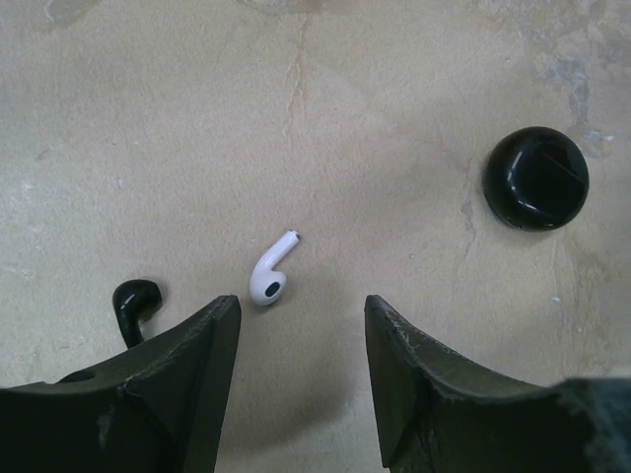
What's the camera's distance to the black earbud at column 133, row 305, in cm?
About 13.5 cm
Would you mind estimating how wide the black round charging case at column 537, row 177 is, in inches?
About 1.9 in
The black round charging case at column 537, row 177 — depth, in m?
About 0.171 m
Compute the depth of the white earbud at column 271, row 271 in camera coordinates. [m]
About 0.151 m
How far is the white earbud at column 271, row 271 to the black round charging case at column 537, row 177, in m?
About 0.125 m
